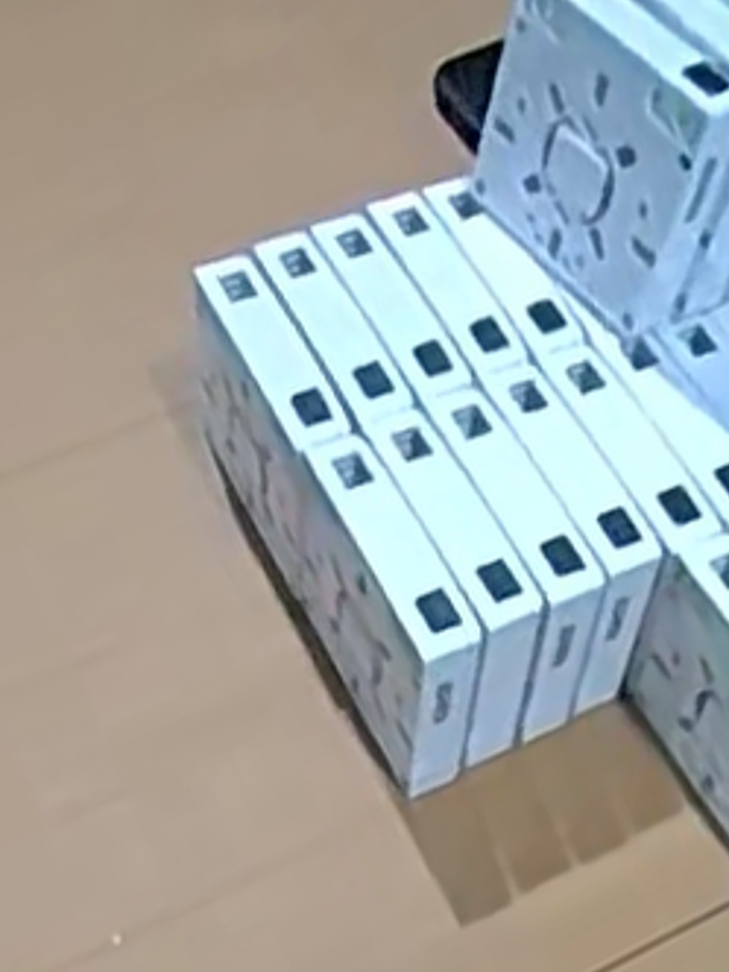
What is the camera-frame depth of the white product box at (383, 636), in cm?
53.5
